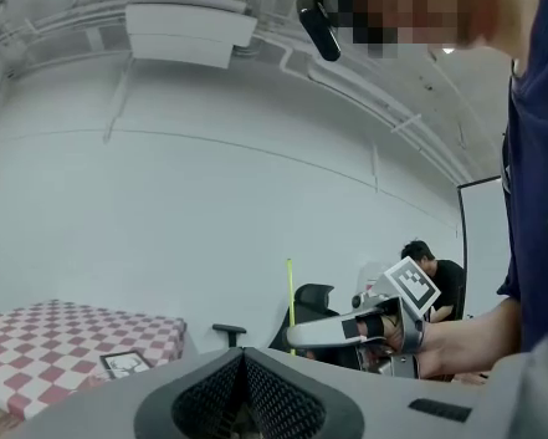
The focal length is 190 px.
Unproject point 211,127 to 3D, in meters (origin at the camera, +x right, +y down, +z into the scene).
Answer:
(-0.487, -0.778, 1.460)

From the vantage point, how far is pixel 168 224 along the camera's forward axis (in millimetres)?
1162

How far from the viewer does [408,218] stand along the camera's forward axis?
2144 mm

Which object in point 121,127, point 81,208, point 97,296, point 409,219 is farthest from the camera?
point 409,219

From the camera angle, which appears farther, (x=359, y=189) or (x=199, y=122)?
(x=359, y=189)

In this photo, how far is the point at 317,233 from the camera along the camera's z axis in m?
1.58

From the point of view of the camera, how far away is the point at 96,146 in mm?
1079

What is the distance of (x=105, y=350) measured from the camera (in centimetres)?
42.8

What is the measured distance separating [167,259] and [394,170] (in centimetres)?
263.6

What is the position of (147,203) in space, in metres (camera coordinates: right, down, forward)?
(-0.875, -0.142, 1.141)

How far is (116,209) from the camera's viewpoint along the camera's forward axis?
1.05m

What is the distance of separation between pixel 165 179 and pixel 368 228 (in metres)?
1.85

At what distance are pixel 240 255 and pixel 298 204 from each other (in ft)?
2.11

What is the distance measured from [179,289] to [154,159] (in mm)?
979

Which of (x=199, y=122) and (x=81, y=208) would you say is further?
(x=199, y=122)

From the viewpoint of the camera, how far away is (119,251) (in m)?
0.99

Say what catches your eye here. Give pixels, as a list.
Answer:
- stick [291,297]

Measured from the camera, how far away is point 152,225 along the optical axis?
111.9 centimetres
